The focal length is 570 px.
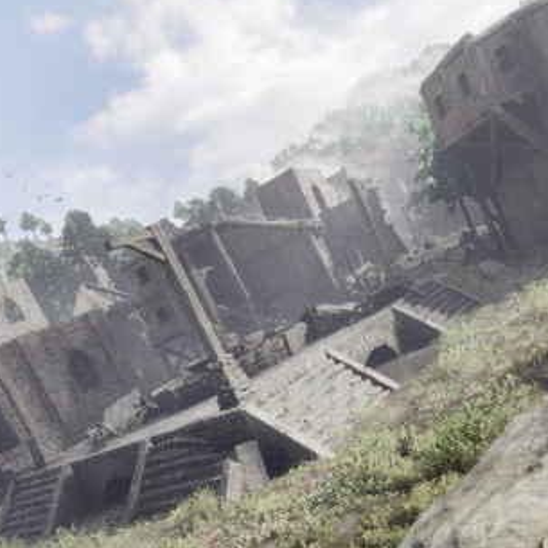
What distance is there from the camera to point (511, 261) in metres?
27.3

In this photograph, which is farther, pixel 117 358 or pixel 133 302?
pixel 133 302

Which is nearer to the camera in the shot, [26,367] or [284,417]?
[284,417]

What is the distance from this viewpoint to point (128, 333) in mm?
56321

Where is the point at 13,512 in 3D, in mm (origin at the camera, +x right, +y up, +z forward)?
(-8631, -8114, 19906)

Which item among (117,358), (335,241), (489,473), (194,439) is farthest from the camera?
(335,241)

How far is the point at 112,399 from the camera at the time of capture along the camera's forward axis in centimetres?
4050

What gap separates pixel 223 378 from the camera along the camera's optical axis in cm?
1417

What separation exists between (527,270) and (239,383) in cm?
1548

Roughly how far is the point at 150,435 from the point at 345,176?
176ft

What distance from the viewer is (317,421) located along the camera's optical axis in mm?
13440

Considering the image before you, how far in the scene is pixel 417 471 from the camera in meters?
8.71

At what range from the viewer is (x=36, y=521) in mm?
18208

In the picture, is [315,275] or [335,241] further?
[335,241]

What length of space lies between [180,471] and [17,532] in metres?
8.27

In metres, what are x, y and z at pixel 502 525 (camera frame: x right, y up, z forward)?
(1.30, -1.44, 2.99)

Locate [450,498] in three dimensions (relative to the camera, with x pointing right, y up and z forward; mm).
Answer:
(1297, -1665, 3946)

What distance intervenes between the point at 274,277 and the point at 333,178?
110 feet

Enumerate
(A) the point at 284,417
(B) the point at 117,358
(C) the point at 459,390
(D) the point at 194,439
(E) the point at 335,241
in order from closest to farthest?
(C) the point at 459,390
(A) the point at 284,417
(D) the point at 194,439
(B) the point at 117,358
(E) the point at 335,241

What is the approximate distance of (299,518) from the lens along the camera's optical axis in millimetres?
9510

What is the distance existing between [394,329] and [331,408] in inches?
225

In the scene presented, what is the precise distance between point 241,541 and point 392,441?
3454 millimetres

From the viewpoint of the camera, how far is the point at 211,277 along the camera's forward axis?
4072 cm
